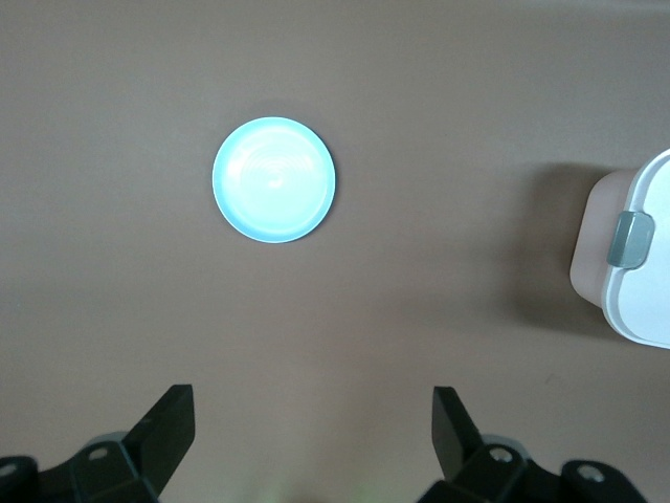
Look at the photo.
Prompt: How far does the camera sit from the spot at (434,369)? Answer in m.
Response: ~0.655m

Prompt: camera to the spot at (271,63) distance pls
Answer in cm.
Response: ~59.7cm

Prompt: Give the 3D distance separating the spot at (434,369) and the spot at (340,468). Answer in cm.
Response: ~23.8cm

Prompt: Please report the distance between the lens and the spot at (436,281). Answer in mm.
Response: ~634mm

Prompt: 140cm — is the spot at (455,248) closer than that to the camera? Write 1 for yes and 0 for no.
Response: 1

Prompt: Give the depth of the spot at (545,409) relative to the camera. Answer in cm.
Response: ~65.6cm

